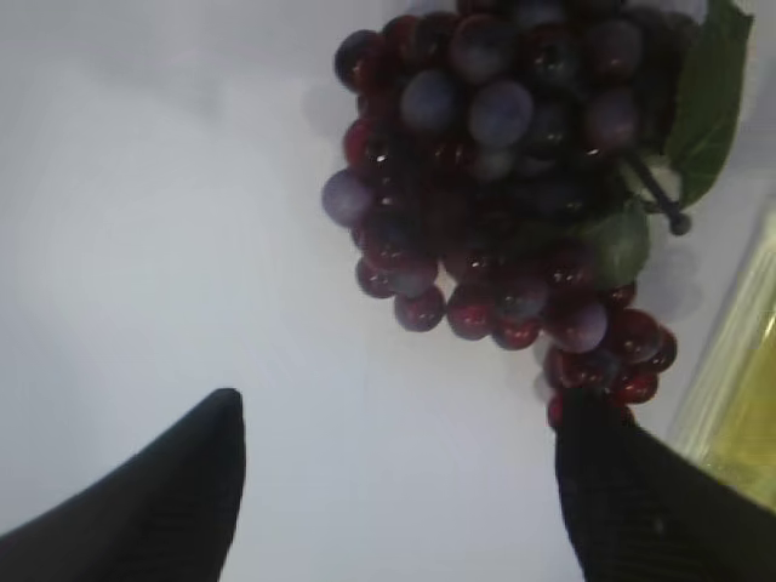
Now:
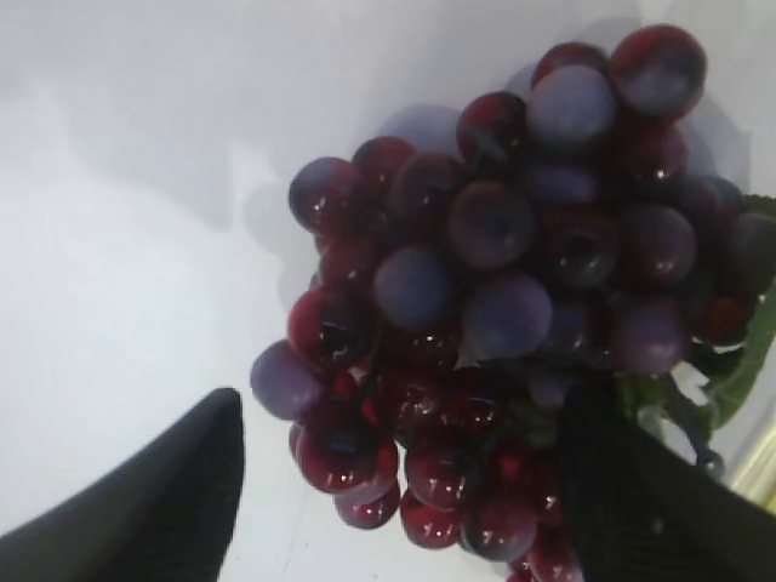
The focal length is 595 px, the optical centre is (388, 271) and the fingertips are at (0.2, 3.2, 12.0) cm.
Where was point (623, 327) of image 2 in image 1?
[591, 114]
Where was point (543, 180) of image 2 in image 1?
[523, 15]
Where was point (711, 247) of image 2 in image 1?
[664, 56]
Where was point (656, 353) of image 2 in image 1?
[619, 131]
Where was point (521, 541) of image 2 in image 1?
[535, 303]
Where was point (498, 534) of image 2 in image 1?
[517, 297]
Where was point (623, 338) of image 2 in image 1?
[591, 122]
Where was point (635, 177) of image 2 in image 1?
[592, 4]
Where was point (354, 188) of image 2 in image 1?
[383, 53]
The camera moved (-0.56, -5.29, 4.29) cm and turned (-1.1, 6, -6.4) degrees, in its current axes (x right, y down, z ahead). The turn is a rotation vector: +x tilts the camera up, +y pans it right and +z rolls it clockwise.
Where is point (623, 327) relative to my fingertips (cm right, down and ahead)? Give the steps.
Same point in image 1: (591, 114)
Lens distortion: small
Without the rotation = (591, 114) rotated by (1.1, -6, 6.4) degrees = (541, 126)
Disparity in y = 126 - 327 = -201 px
Pixels from centre = 126 - 271 = -145 px
Depth = (focal length * move down - pixels from centre * move ahead) / disparity = (595 * (-5.29) - (-145) * 4.29) / (-201) = (-3147.55 - (-622.05)) / (-201) = -2525.5 / (-201) = 12.6 cm
Right of the camera = (x - centre x) * depth / focal length = (623 - 388) * 12.6 / 595 = 5.0 cm
Down from the camera = (y - centre y) * depth / focal length = (327 - 271) * 12.6 / 595 = 1.2 cm
Offset = (right, down, depth) - fingertips = (5.0, 1.2, 12.6) - (0.2, 3.2, 12.0) = (4.8, -2.0, 0.6) cm
Between the fingers? maybe
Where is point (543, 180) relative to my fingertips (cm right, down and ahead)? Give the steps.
Same point in image 1: (523, 15)
Lens distortion: small
Without the rotation = (523, 15) rotated by (1.1, -6, 6.4) degrees = (487, 20)
Disparity in y = 20 - 180 = -160 px
Pixels from centre = 20 - 271 = -251 px
Depth = (focal length * move down - pixels from centre * move ahead) / disparity = (595 * (-5.29) - (-251) * 4.29) / (-160) = (-3147.55 - (-1076.79)) / (-160) = -2070.76 / (-160) = 12.9 cm
Right of the camera = (x - centre x) * depth / focal length = (543 - 388) * 12.9 / 595 = 3.4 cm
Down from the camera = (y - centre y) * depth / focal length = (180 - 271) * 12.9 / 595 = -2.0 cm
Offset = (right, down, depth) - fingertips = (3.4, -2.0, 12.9) - (0.2, 3.2, 12.0) = (3.2, -5.2, 0.9) cm
Between the fingers? no
